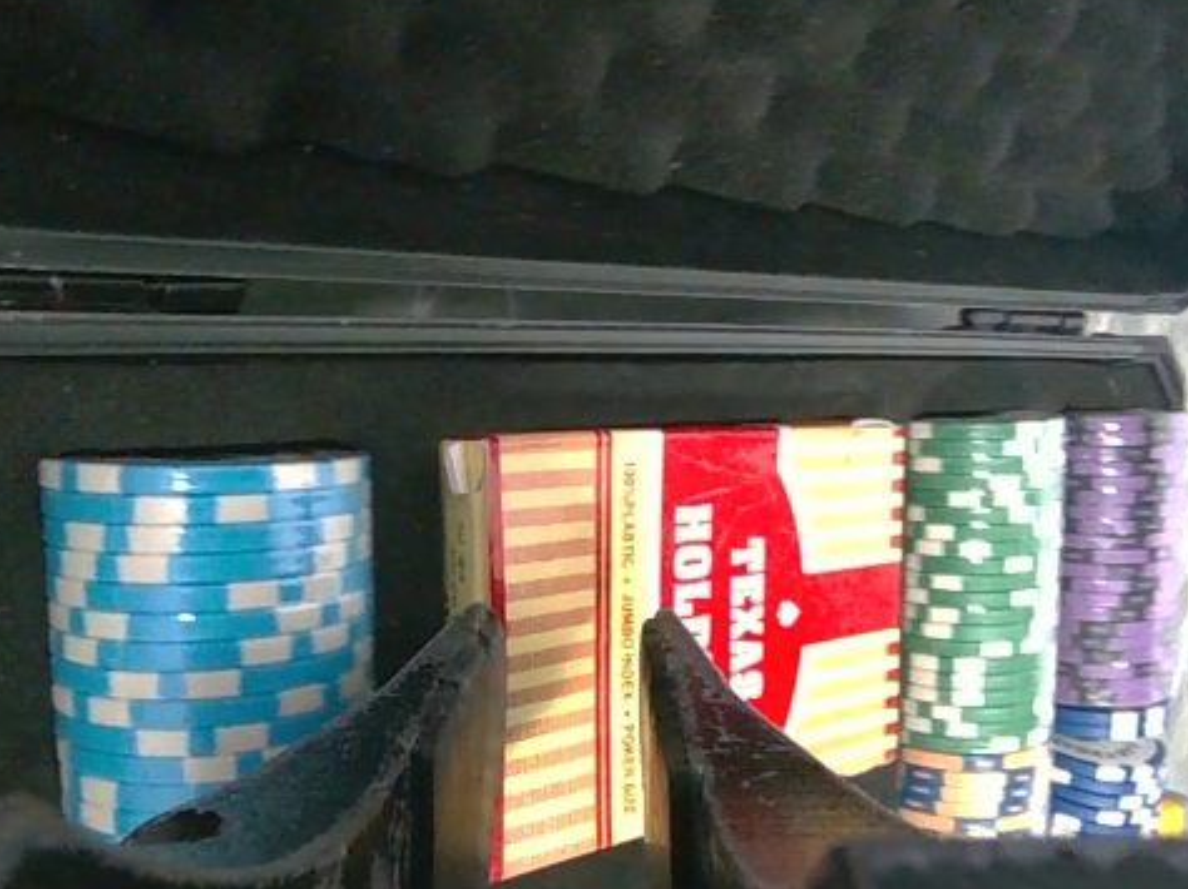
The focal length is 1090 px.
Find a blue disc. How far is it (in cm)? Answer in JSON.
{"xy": [101, 624], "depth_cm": 12.2}
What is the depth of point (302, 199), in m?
0.14
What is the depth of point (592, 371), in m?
0.17
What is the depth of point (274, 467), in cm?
12.3
